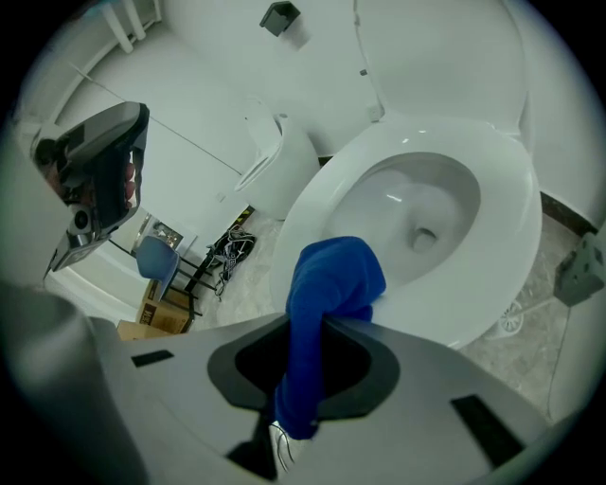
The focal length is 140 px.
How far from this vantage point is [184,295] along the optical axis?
4.001ft

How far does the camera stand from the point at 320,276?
9.9cm

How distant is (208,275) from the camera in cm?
137.9

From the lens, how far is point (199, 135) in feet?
3.251

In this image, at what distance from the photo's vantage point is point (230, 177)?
4.440ft

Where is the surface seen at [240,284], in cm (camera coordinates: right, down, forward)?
(-47.5, 31.5, 97.2)

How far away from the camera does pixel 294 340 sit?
0.278 feet

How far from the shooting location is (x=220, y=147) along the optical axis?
3.782 ft

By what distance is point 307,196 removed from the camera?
26.9 cm

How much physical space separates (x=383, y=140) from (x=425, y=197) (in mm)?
195

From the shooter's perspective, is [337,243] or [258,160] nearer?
[337,243]

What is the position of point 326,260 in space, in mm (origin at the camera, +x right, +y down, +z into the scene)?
(16, 14, 106)

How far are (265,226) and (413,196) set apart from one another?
1.117 meters

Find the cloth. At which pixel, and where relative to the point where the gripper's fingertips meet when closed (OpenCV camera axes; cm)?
(331, 279), offset (2.6, -2.6, -0.8)

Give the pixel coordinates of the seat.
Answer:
(511, 238)

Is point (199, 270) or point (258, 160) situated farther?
point (199, 270)

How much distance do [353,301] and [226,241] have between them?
55.82 inches

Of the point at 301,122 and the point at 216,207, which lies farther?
the point at 216,207

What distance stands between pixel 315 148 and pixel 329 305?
54.44 inches
